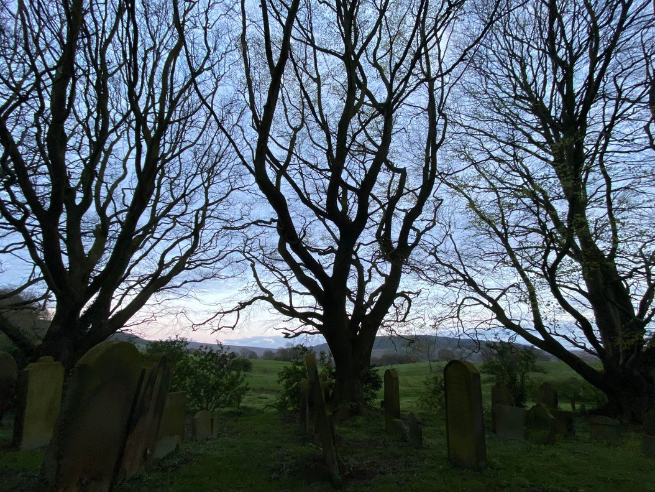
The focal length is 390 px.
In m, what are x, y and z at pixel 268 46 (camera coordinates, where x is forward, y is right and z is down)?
(7.36, -1.09, -3.70)

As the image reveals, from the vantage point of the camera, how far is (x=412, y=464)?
554cm

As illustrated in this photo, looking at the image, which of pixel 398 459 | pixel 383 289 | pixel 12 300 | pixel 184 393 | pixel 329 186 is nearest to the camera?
pixel 398 459

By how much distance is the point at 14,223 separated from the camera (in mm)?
7813

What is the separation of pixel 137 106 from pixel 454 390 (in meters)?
8.00

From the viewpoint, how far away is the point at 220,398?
11364mm

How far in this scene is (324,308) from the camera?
9700 millimetres

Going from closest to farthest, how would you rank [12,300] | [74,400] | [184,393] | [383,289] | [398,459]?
1. [74,400]
2. [398,459]
3. [184,393]
4. [383,289]
5. [12,300]

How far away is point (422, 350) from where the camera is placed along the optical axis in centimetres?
1187

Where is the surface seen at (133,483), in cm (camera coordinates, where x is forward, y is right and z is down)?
(466, -229, 281)

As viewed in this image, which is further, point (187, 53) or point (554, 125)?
point (554, 125)

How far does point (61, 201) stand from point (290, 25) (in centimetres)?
605

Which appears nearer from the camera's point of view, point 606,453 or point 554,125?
point 606,453

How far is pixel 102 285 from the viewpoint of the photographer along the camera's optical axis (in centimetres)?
1021

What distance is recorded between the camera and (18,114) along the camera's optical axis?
8403 mm

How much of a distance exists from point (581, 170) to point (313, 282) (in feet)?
21.3

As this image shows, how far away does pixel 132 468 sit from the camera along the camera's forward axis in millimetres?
4739

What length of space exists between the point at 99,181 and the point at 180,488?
891 centimetres

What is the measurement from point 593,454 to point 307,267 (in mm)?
6230

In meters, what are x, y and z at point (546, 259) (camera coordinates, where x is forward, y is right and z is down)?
(9.17, 5.13, 0.31)

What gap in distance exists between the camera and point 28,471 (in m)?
5.08

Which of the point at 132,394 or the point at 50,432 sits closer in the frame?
the point at 132,394

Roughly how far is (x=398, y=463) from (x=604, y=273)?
7.35 meters
